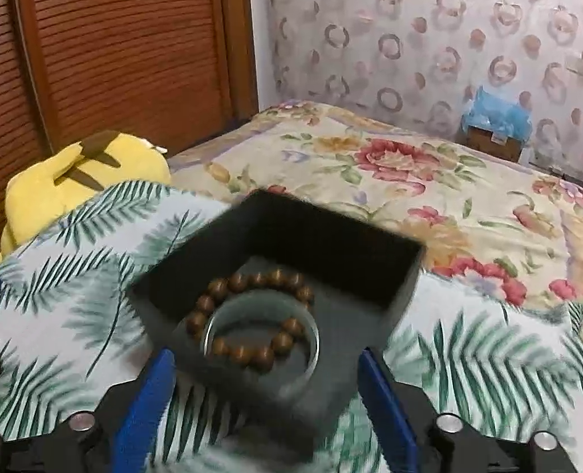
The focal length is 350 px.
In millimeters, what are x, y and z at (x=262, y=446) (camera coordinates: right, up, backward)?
(-14, -109, -160)

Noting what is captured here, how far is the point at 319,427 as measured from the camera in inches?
4.94

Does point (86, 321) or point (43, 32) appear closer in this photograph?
point (86, 321)

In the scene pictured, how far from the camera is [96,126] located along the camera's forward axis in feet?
2.692

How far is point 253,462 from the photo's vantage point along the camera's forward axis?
152mm

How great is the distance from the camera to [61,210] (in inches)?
20.34

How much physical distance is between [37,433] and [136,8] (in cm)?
105.1

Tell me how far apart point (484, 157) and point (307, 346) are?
116.1 centimetres

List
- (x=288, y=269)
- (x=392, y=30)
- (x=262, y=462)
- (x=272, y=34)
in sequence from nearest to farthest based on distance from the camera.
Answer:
(x=262, y=462)
(x=288, y=269)
(x=392, y=30)
(x=272, y=34)

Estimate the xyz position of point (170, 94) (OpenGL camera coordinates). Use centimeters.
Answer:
(-37.9, 46.5, -102.3)

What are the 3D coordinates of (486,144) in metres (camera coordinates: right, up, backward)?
(0.950, 0.461, -1.485)

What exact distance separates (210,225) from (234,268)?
0.155 feet

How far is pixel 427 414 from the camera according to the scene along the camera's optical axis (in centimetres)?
7.9

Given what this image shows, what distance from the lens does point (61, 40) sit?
63.1 centimetres

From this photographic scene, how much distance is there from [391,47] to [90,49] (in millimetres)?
1548

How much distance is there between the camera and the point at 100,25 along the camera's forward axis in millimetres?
710

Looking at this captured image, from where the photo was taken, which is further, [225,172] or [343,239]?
[225,172]

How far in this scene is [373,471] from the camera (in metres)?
0.146

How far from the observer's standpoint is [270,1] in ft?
6.026

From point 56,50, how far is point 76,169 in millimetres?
364

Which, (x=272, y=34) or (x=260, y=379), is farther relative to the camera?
(x=272, y=34)

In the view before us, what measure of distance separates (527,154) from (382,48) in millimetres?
990

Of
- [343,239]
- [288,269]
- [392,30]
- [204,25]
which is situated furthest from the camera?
[392,30]
